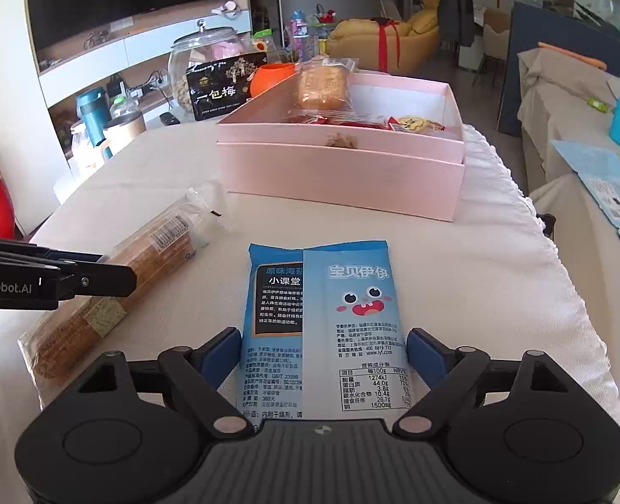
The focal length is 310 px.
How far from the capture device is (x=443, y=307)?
17.1 centimetres

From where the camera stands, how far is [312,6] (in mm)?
2890

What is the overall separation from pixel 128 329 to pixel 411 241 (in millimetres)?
202

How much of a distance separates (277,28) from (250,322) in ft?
10.118

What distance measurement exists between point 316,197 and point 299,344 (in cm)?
13.8

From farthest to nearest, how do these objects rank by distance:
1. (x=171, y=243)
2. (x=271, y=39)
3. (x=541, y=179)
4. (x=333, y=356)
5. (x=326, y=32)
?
(x=326, y=32)
(x=541, y=179)
(x=271, y=39)
(x=171, y=243)
(x=333, y=356)

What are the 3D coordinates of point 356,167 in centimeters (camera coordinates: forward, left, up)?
(22.2, -3.3, 6.2)

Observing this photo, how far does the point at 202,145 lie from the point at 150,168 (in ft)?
0.241

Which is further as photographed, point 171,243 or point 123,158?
point 123,158

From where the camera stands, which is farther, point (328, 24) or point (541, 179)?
point (328, 24)

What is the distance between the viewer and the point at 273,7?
87.27 inches

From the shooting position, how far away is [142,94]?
1.824 m

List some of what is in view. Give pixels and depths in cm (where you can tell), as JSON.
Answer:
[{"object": "glass jar", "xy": [180, 62]}, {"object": "blue seaweed snack packet", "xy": [323, 324], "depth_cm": 15.4}, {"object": "pink box", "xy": [344, 177], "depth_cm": 23.0}]

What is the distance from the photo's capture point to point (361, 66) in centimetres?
168.0

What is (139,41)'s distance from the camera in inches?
55.84

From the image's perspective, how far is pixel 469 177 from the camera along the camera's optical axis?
0.273 metres

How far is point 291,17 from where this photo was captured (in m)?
2.685

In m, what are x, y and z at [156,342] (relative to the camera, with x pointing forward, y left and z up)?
(0.168, 0.093, -0.054)
